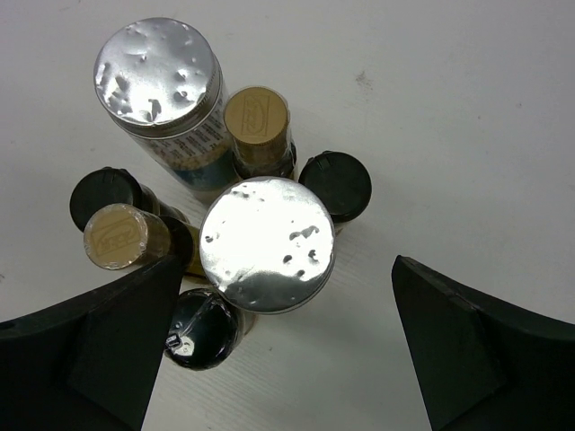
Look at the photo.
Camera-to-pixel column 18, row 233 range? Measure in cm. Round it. ~29 cm
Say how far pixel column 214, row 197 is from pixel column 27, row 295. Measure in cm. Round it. ~17 cm
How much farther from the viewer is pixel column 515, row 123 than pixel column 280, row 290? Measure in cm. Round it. ~17 cm
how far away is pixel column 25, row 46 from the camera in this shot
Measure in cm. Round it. ~33 cm
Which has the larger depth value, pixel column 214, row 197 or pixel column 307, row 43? pixel column 307, row 43
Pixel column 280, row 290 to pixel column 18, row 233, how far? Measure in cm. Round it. ~27 cm
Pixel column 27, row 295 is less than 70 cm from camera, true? yes
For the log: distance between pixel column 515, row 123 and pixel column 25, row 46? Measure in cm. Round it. ~46 cm
